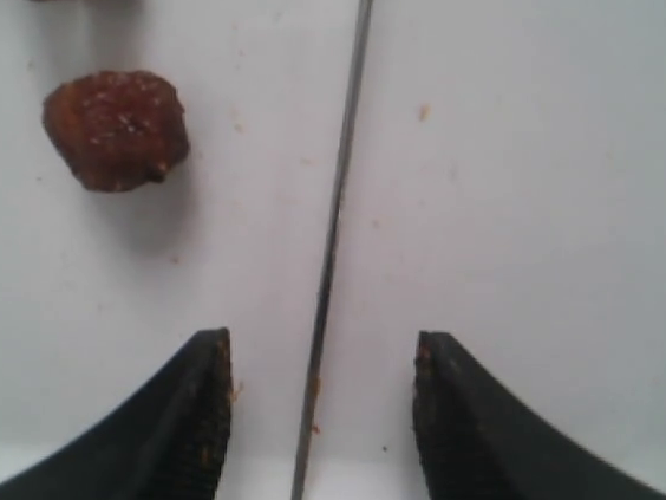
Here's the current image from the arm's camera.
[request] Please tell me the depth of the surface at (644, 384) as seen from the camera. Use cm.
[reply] 13.4
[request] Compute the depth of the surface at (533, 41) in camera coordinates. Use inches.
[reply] 4.4
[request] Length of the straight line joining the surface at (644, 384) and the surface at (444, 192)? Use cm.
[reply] 6.3
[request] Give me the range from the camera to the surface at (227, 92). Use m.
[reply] 0.116
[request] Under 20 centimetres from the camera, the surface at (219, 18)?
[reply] Yep.
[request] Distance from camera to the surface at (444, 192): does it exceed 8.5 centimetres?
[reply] Yep.
